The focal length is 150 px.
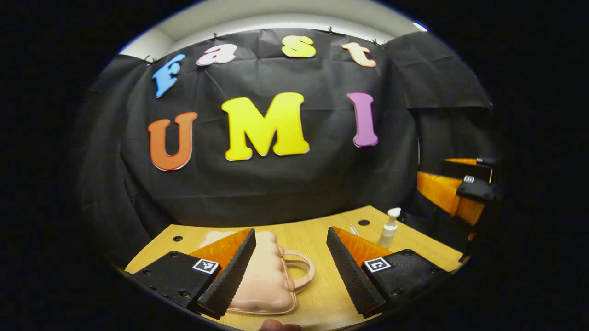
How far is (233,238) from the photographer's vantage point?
0.341ft

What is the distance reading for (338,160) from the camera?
683mm

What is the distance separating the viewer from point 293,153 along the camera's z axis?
63.4 cm

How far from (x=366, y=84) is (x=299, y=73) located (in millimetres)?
392

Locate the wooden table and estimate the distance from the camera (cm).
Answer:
(317, 239), 45.6 cm

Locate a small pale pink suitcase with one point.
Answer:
(264, 276)

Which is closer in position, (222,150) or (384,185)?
(222,150)

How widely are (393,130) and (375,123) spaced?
139 millimetres

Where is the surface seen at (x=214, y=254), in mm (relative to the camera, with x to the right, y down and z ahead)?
(-55, 69, 72)

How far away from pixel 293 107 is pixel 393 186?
755 mm

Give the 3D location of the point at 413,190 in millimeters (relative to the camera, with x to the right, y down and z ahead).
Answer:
(786, 170, 707)

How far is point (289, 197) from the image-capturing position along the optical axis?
0.658 metres

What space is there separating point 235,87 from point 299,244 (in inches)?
31.18

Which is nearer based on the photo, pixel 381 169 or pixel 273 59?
pixel 273 59

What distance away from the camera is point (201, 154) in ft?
1.829

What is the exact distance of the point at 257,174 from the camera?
0.611m

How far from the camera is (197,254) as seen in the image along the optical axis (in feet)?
0.215

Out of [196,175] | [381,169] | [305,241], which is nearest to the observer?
[305,241]

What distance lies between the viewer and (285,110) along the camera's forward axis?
0.607 m

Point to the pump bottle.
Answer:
(388, 228)
